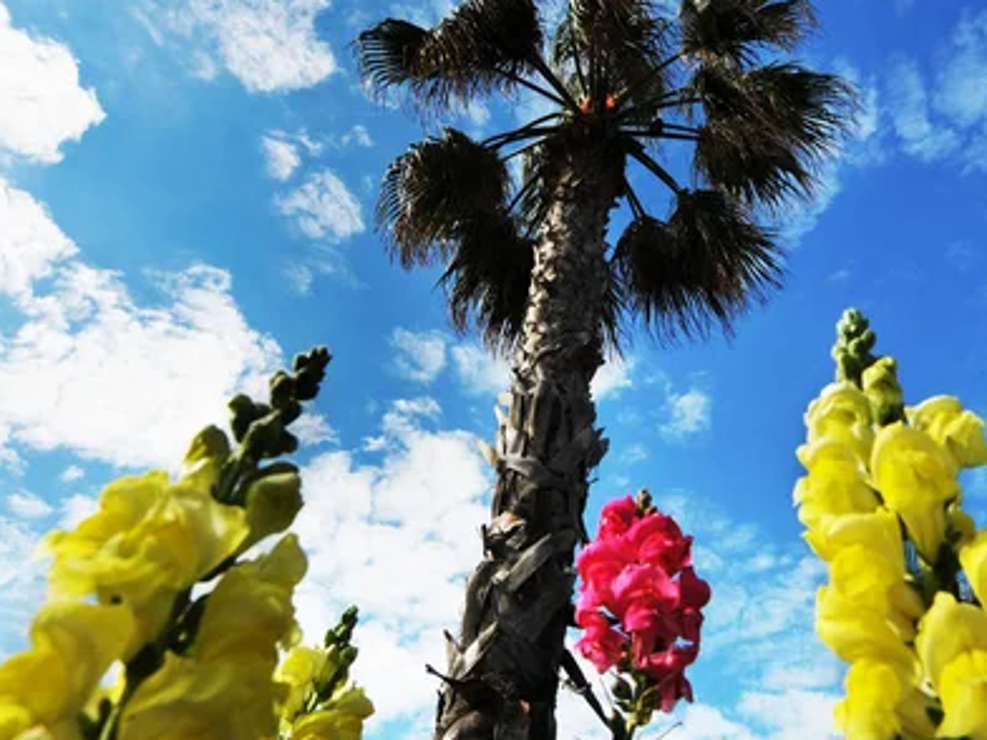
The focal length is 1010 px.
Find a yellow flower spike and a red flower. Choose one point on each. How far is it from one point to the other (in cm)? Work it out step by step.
Yellow flower spike: pixel (144, 547), depth ≈ 18.3 cm
Red flower: pixel (640, 600), depth ≈ 44.0 cm
Gap across the image ≈ 13.1 cm
Depth gap = 44.0 − 18.3 = 25.7 cm
Distance = √(gap across the image² + depth gap²) = √(13.1² + 25.7²) = 28.8 cm
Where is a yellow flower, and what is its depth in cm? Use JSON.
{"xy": [217, 675], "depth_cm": 17.9}
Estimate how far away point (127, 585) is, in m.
0.180
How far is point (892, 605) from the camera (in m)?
0.207
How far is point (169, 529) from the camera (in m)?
0.186
